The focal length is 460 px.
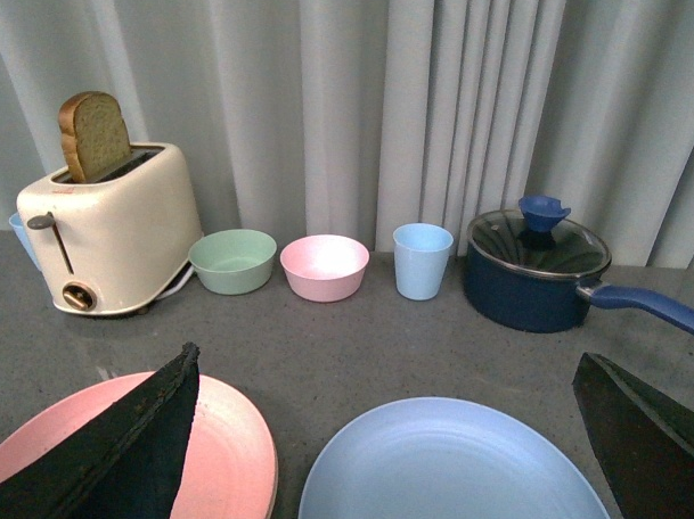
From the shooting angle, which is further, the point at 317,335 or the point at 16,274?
the point at 16,274

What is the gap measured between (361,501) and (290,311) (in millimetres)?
272

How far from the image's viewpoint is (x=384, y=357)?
50.7 centimetres

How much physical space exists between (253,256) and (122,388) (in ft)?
0.97

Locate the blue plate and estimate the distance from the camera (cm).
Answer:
(455, 476), 37.5 cm

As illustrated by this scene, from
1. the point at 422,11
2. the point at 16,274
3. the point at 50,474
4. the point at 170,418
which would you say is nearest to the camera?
the point at 50,474

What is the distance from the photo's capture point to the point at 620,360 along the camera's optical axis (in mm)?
505

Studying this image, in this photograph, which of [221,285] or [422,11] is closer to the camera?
[422,11]

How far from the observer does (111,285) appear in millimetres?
523

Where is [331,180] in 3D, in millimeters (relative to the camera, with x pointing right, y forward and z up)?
(-23, 652, 113)

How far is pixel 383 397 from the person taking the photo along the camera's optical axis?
0.46m

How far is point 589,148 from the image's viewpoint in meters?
0.59

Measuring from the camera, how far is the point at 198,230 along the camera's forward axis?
691mm

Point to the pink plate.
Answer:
[226,441]

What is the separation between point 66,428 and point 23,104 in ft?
1.61

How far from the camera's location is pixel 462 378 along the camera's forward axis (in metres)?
0.48

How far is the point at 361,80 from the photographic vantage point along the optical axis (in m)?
0.60

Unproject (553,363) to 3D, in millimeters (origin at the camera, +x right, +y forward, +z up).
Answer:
(229, 500, -116)

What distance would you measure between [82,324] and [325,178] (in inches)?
14.44
